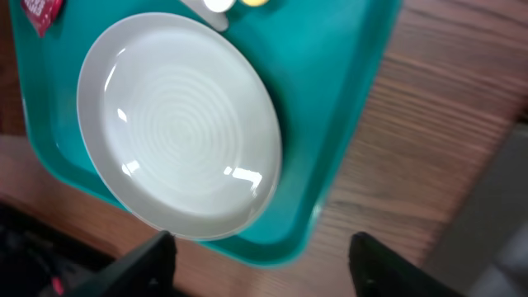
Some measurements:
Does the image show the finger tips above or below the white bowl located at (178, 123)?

below

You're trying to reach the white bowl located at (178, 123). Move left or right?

left

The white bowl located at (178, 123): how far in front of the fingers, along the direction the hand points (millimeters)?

146

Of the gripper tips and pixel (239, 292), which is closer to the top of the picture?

the gripper tips

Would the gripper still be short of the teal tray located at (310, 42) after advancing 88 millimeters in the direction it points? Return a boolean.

true

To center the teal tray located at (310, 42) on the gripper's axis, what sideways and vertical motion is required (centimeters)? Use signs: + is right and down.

(+3.2, -6.1)

